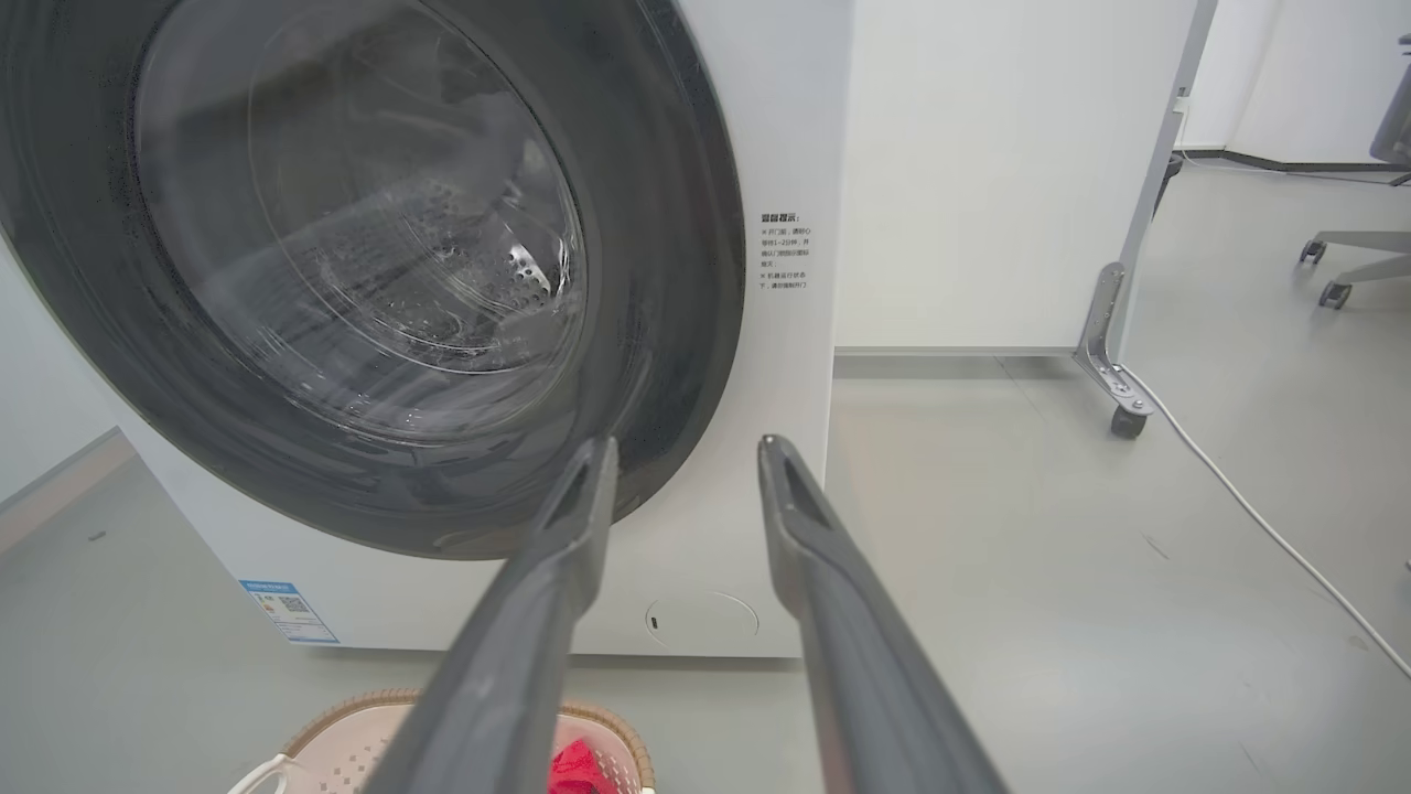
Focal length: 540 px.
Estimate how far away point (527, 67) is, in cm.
25.9
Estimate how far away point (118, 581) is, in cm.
69.9
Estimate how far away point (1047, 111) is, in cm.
74.0
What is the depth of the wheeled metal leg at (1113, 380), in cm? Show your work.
Physical size ≈ 24.8 cm
Opposite edges: (1095, 291), (1125, 437)
Apparent size = √((1125 - 1095)² + (437 - 291)²) = 149 px
Depth = focal length × physical size / apparent size = 540 × 24.8 / 149 = 89.9 cm
